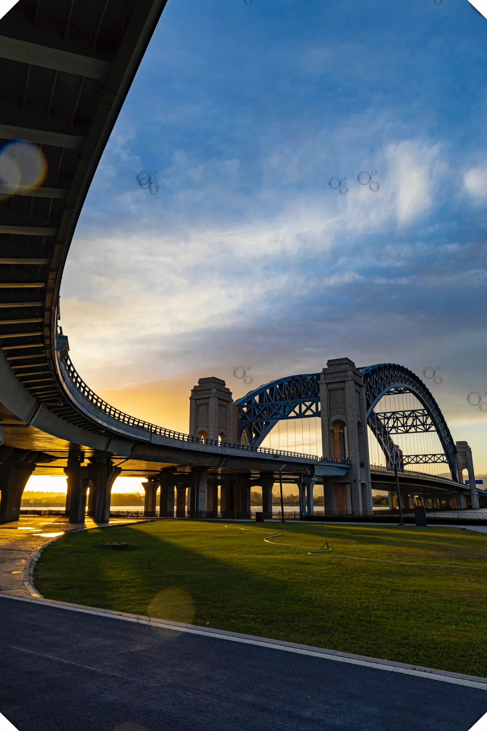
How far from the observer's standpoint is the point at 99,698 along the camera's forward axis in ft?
23.2

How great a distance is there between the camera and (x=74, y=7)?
806 centimetres

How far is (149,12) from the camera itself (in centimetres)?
765

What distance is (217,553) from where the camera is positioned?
24.2m

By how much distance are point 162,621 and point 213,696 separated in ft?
13.9

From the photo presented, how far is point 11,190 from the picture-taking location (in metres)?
12.2

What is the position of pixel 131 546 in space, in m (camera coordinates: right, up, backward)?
(-6.28, -10.17, -27.73)

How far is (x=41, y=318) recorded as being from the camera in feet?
69.6

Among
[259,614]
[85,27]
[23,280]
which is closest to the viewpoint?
[85,27]

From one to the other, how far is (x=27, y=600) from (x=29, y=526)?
3876 centimetres

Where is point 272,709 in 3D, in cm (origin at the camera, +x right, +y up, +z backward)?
(40, -470, -675)

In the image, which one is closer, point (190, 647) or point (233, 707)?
point (233, 707)

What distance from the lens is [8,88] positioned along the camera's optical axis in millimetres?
9648

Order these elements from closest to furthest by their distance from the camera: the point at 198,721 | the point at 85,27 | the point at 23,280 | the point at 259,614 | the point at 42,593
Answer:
the point at 198,721 < the point at 85,27 < the point at 259,614 < the point at 42,593 < the point at 23,280

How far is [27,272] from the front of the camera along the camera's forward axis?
17.2 meters

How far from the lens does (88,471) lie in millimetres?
61281

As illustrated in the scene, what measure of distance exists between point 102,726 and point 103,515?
56116 millimetres

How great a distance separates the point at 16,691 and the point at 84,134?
33.3 ft

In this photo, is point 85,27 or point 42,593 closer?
point 85,27

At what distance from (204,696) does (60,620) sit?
5567 mm

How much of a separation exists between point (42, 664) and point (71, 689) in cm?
140

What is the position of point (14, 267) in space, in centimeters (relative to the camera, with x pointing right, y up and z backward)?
(-791, 339, -1702)
